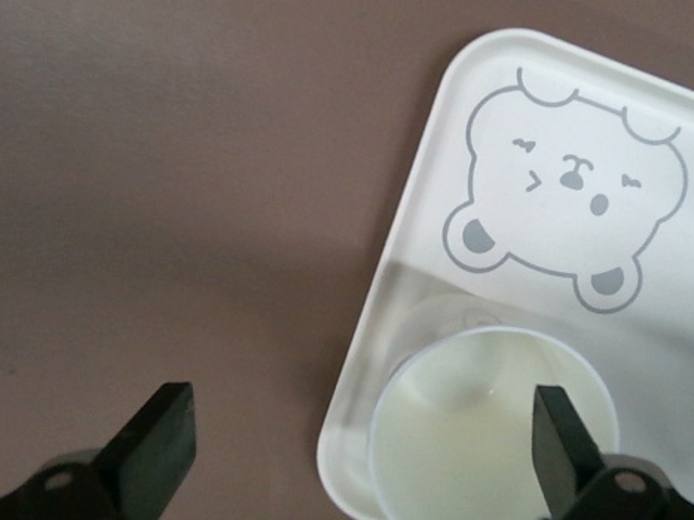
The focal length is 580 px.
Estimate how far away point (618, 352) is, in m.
0.258
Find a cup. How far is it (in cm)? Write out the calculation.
Pixel: (492, 496)
Edges: (390, 519), (569, 348)
Size in the image = sqrt((569 - 390)**2 + (519 - 348)**2) = 248 px
Real size ~ 9.3 cm
Distance = focal length * real size / size in the image = 580 * 9.3 / 248 = 21.8 cm
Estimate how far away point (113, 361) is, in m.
0.244
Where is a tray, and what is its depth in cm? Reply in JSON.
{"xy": [660, 229], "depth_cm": 25.6}
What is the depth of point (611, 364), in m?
0.258
